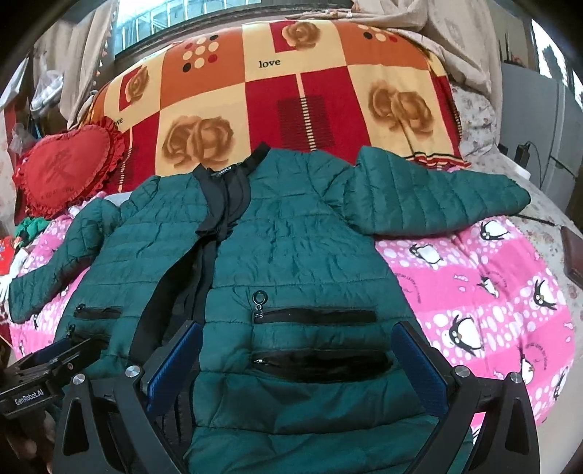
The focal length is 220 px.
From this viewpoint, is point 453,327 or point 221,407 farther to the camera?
point 453,327

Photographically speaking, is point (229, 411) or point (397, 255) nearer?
point (229, 411)

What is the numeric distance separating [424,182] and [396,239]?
0.133 metres

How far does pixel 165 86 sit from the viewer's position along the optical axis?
0.424 metres

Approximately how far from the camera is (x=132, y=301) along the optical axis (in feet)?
0.670

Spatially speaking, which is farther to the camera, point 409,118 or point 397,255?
point 409,118

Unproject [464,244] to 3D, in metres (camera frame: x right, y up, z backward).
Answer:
(0.300, 0.023, -0.309)

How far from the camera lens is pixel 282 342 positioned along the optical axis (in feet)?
0.578

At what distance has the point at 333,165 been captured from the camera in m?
0.389

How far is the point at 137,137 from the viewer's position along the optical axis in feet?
1.573

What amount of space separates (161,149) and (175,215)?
0.287 metres

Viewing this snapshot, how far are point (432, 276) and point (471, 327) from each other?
0.089m

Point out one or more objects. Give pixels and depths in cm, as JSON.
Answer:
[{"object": "pink penguin blanket", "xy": [484, 291], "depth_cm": 22.6}]

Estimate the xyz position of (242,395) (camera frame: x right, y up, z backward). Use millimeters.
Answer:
(-38, -103, -142)

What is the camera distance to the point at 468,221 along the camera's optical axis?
0.293 meters

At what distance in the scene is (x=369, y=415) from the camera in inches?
4.88

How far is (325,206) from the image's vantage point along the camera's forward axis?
1.117 feet

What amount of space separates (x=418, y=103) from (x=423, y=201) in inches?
13.25
